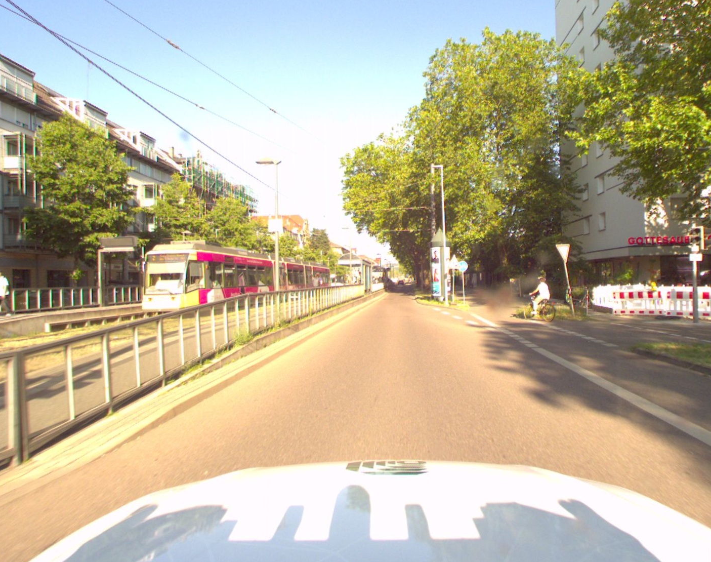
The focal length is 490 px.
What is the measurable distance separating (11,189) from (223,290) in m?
24.3

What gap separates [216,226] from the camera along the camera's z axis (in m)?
64.5

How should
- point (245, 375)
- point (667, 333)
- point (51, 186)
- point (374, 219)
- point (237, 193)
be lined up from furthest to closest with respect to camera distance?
1. point (237, 193)
2. point (374, 219)
3. point (51, 186)
4. point (667, 333)
5. point (245, 375)

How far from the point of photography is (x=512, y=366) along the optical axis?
9.04 meters

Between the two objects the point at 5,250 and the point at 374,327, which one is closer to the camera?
the point at 374,327

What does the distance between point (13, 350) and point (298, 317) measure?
731cm

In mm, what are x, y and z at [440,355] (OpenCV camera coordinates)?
(1885, 1607, 10669)

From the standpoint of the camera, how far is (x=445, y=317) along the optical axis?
22.9 metres

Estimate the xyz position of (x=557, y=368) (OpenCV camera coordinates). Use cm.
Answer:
(364, 155, 863)

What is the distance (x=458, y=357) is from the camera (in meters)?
10.4

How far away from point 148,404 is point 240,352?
3.31 meters

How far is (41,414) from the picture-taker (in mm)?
5894

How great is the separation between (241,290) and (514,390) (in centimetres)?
2156

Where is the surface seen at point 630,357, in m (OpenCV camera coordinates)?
(5.68, 1.54, 9.83)

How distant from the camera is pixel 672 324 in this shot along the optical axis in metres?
16.4

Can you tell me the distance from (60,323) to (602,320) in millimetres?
19813

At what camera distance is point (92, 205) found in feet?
130

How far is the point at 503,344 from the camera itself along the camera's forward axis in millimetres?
12231

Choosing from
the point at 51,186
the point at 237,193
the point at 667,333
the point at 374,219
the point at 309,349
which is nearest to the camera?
the point at 309,349

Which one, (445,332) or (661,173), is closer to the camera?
(445,332)

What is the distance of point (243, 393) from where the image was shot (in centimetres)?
734

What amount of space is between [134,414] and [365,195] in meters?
49.0
